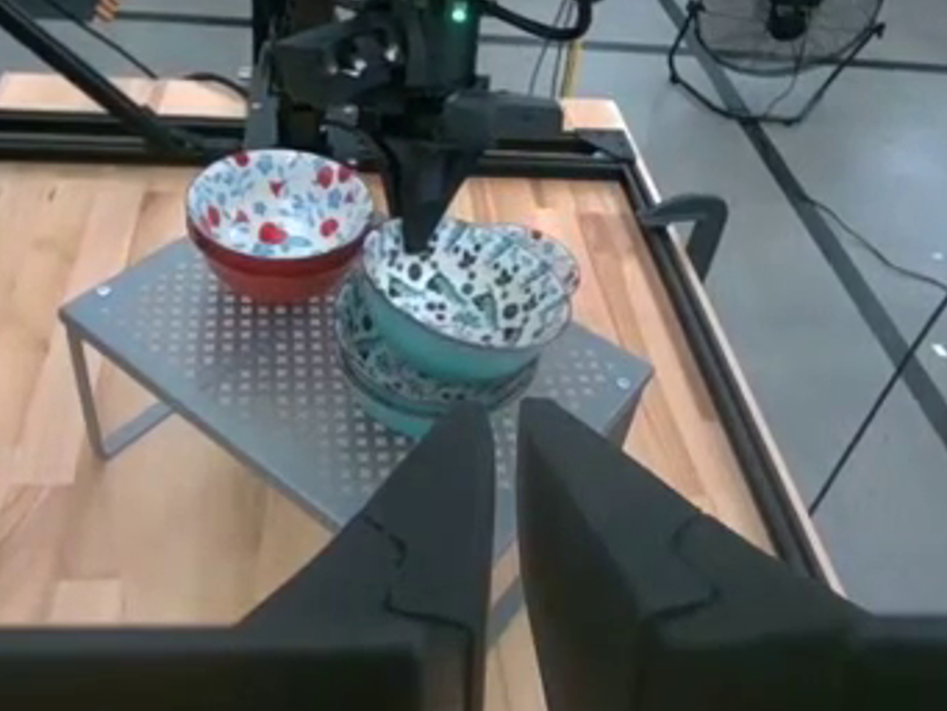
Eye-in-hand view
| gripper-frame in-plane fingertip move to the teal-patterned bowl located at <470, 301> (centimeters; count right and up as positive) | [2, -14] |
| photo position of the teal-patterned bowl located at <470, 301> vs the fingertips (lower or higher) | higher |
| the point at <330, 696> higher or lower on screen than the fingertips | lower |
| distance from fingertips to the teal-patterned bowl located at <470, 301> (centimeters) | 41 |
